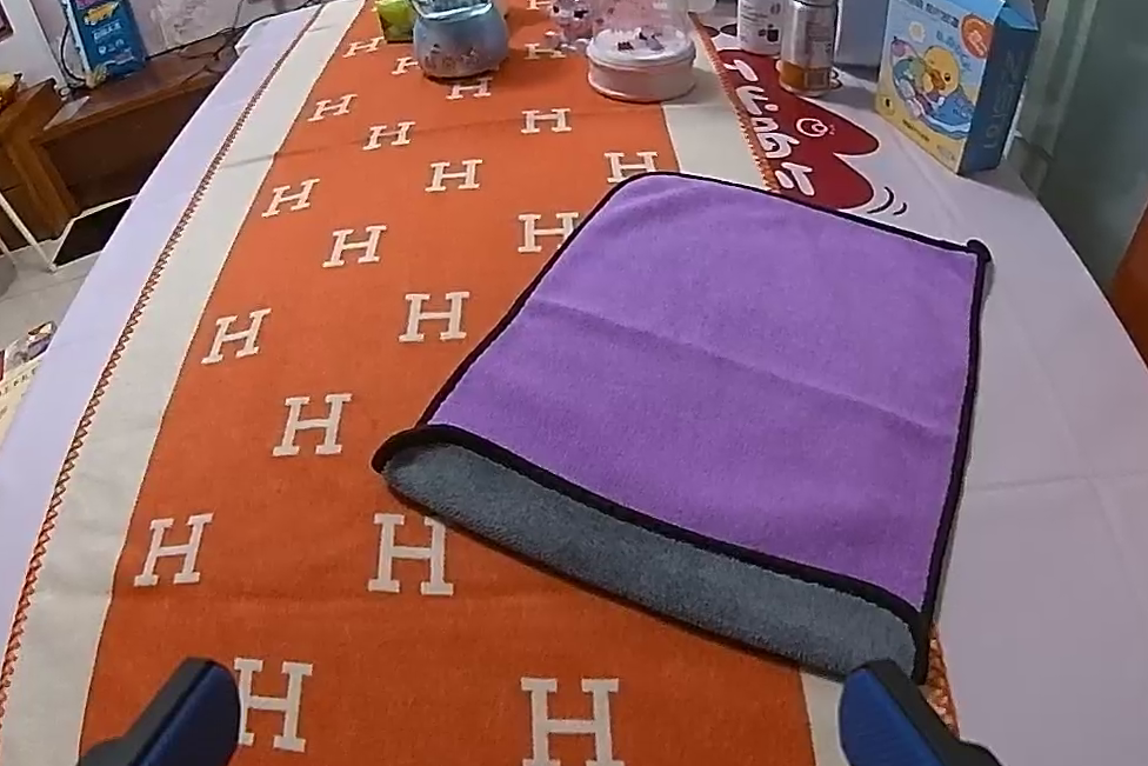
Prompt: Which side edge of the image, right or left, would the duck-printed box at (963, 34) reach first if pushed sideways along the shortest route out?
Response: right

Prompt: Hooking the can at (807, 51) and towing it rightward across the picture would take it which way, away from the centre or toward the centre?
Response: away from the centre

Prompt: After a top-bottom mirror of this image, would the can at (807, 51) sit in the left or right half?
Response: right

